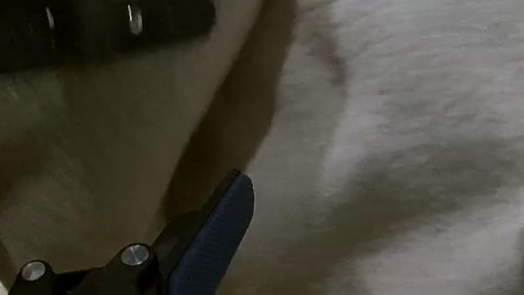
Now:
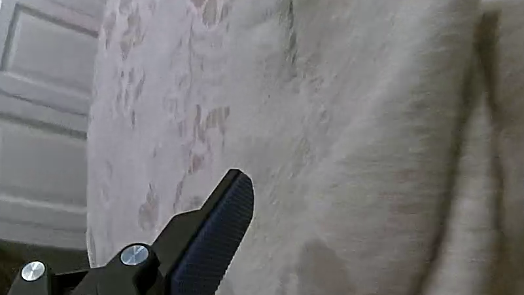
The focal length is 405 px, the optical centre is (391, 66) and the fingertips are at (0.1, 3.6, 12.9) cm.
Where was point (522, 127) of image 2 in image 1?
[356, 82]
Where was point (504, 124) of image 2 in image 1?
[340, 78]
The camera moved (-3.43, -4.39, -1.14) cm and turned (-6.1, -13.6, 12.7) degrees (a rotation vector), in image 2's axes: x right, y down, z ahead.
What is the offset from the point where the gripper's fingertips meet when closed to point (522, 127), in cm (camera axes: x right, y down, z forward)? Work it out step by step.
Match in image 1: (356, 82)
Lens distortion: small
Corrected for the turn = (356, 82) rotated by (6.1, 13.6, -12.7) degrees = (452, 36)
Disparity in y = 36 - 127 = -91 px
Pixels from centre = 36 - 66 = -30 px
Depth = (focal length * move down - pixels from centre * move ahead) / disparity = (405 * (-4.39) - (-30) * (-1.14)) / (-91) = (-1777.95 - 34.2) / (-91) = -1812.15 / (-91) = 19.9 cm
Right of the camera ≈ 6.8 cm
Down from the camera ≈ 3.1 cm
Offset = (right, down, depth) - fingertips = (6.8, 3.1, 19.9) - (0.1, 3.6, 12.9) = (6.7, -0.5, 7.0) cm
If I closed now, would that point be between the fingertips? no
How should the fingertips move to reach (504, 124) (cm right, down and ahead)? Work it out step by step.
Match in image 1: (340, 78)
Lens distortion: small
Corrected for the turn = (340, 78) rotated by (6.1, 13.6, -12.7) degrees = (435, 35)
Disparity in y = 35 - 124 = -89 px
Pixels from centre = 35 - 66 = -31 px
Depth = (focal length * move down - pixels from centre * move ahead) / disparity = (405 * (-4.39) - (-31) * (-1.14)) / (-89) = (-1777.95 - 35.34) / (-89) = -1813.29 / (-89) = 20.4 cm
Right of the camera ≈ 5.9 cm
Down from the camera ≈ 3.0 cm
Offset = (right, down, depth) - fingertips = (5.9, 3.0, 20.4) - (0.1, 3.6, 12.9) = (5.8, -0.6, 7.5) cm
If I closed now, would that point be between the fingertips? no
